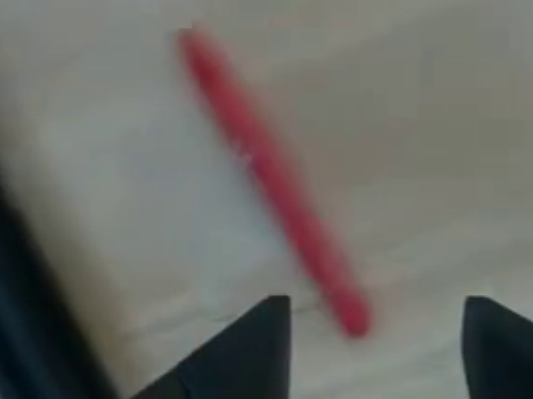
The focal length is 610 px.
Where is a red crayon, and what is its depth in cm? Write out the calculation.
Location: (272, 177)
Opposite edges: (184, 28), (369, 332)
Apparent size = √((369 - 184)² + (332 - 28)²) = 356 px
Actual size ≈ 9.1 cm
Distance = focal length × actual size / apparent size = 610 × 9.1 / 356 = 15.6 cm
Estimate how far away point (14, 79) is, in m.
0.155
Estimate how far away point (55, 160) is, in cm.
16.0
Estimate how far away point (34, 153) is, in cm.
16.0
